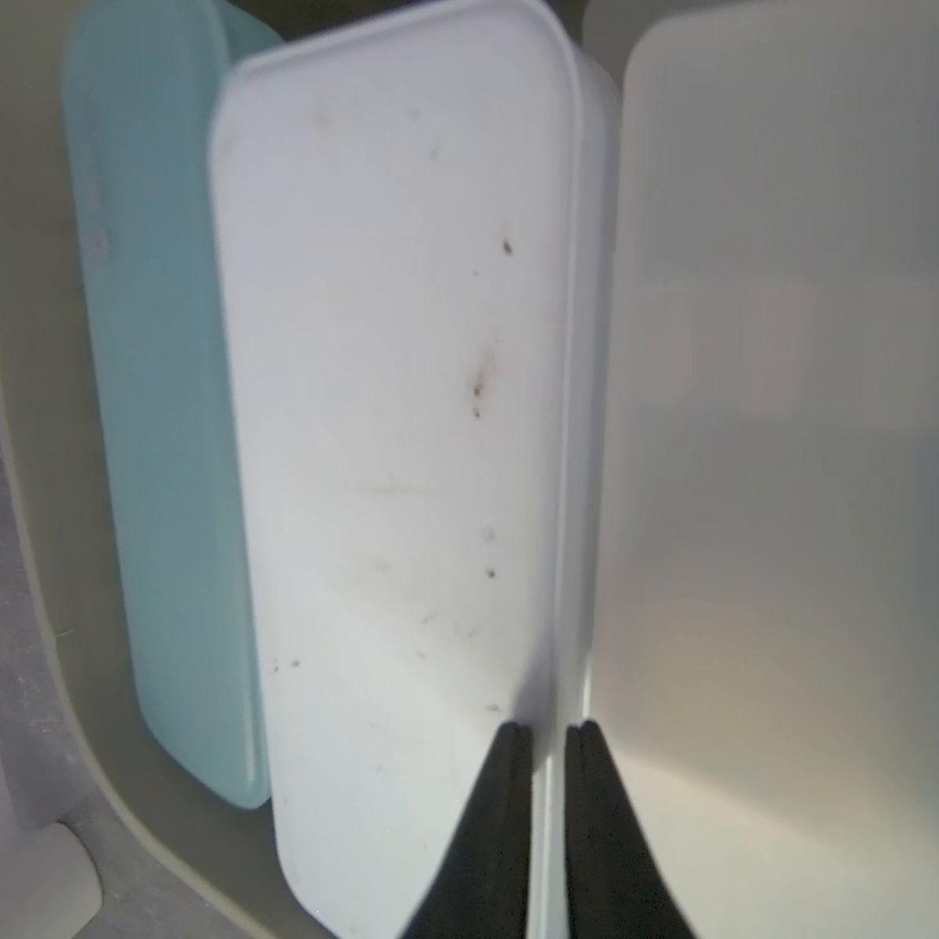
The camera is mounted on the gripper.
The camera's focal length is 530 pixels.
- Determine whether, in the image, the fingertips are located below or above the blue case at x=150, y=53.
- In the image, the fingertips are below the blue case at x=150, y=53.
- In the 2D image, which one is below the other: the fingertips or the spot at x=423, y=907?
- In the 2D image, the spot at x=423, y=907 is below the fingertips.
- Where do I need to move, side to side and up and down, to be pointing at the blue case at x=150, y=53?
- Approximately 8.5 cm to the left and 11.0 cm up.
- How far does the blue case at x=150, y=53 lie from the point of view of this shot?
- Close to 11.3 cm.
